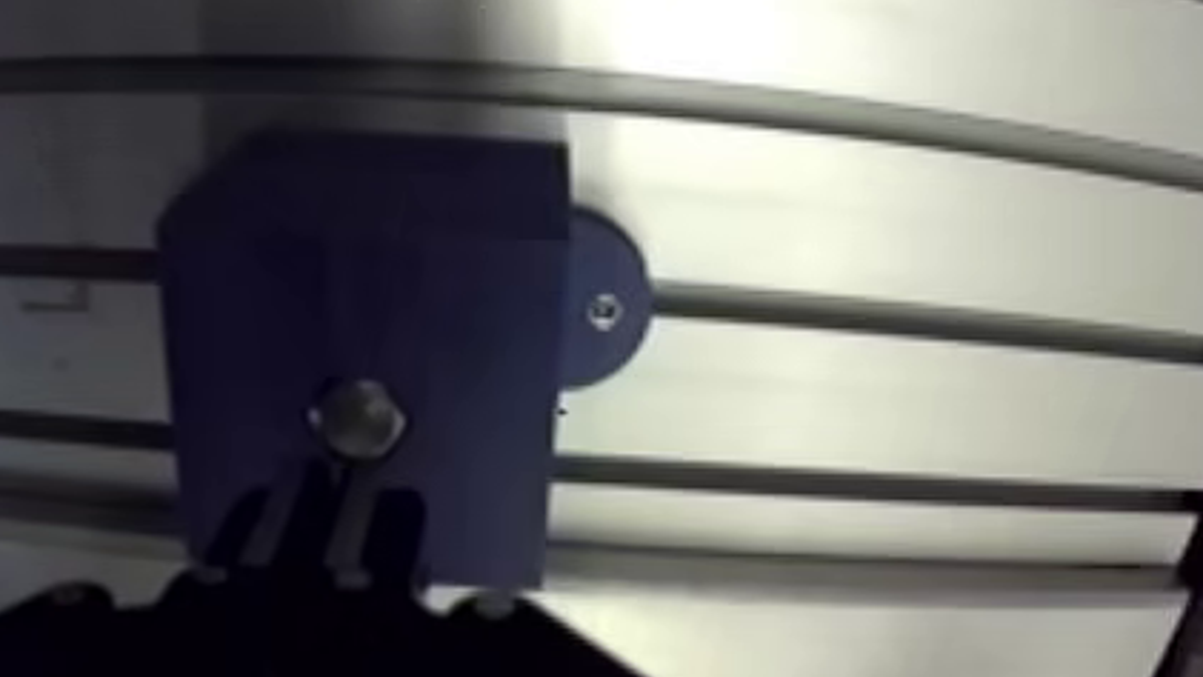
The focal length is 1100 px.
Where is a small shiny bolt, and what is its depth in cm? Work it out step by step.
Pixel: (355, 415)
Endpoints: (329, 390), (389, 451)
Size in the image = √((389 - 329)² + (451 - 390)²) = 86 px
True size ≈ 1.6 cm
Distance = focal length × true size / size in the image = 1100 × 1.6 / 86 = 20.5 cm
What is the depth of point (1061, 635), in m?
0.299
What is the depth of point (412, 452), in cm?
20.6
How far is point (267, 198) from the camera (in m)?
0.204
